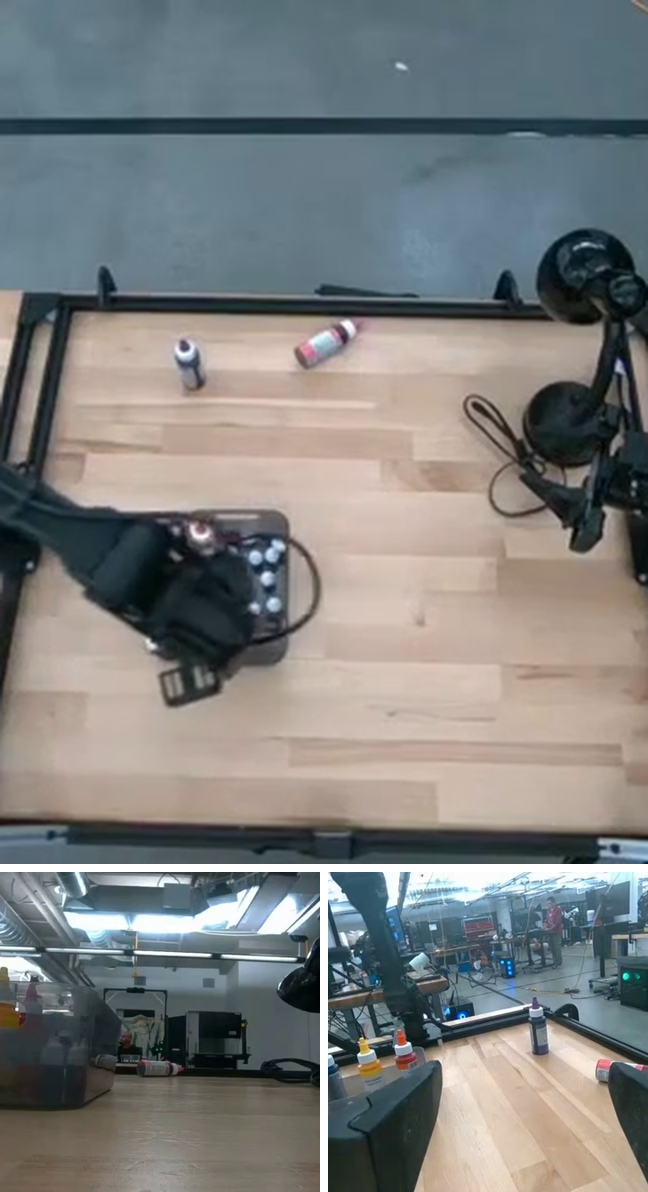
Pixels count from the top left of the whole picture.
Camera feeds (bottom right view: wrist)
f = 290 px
**Question:** checking depth order, the point at (490, 1098) or the dark bottle seen at (539, 1032) nearer the camera?
**Answer:** The point at (490, 1098)

**Question:** Not the pixel distance, the real one: how far is the dark bottle seen at (539, 1032) from the point at (625, 1127), in inches?
**Answer:** 19.3 inches

**Question:** distance the point at (516, 957) and the point at (406, 1126)
Use inches.
**Answer:** 195.7 inches

